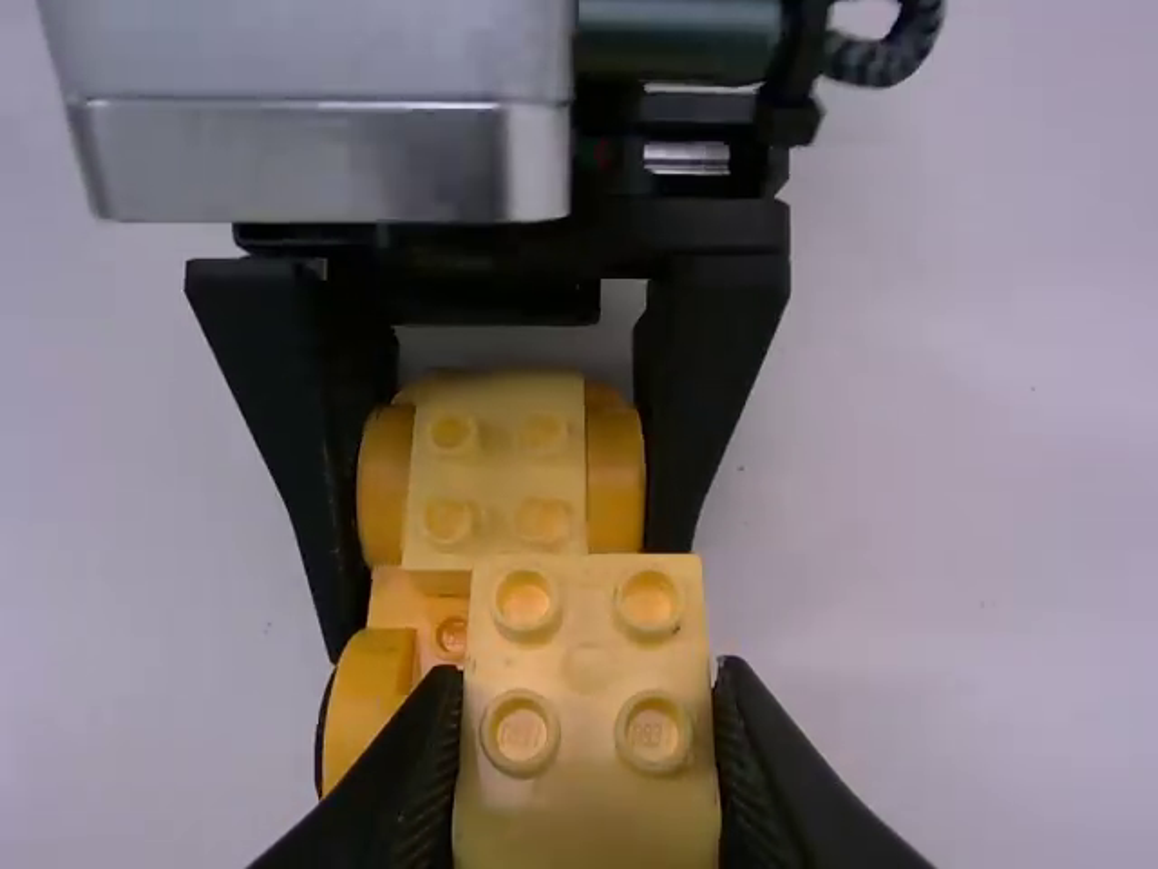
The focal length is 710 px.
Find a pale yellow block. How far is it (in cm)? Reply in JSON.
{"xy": [500, 439], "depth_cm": 13.3}
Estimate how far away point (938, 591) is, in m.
0.167
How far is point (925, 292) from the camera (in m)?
0.208
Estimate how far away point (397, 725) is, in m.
0.074
